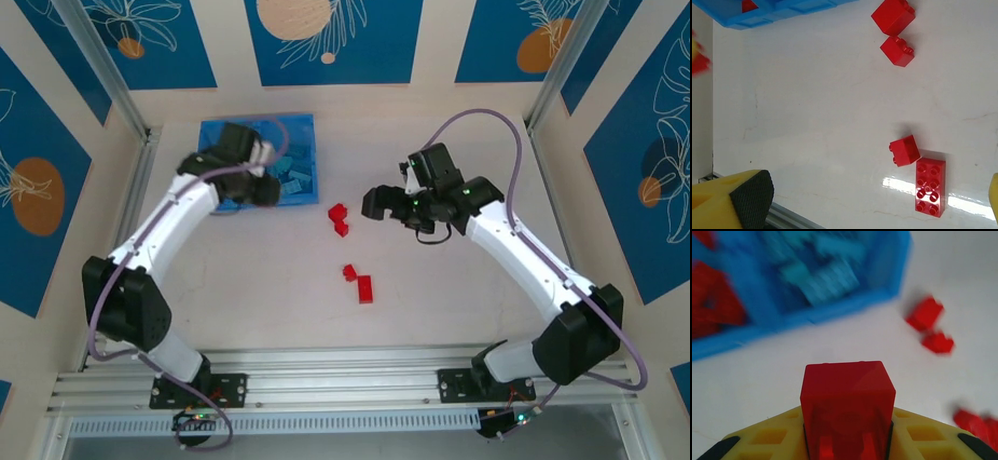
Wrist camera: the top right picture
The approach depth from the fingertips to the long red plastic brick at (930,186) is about 12.6 cm.
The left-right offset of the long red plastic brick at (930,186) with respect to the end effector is 6.1 cm to the right.
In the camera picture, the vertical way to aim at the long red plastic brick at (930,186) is down.
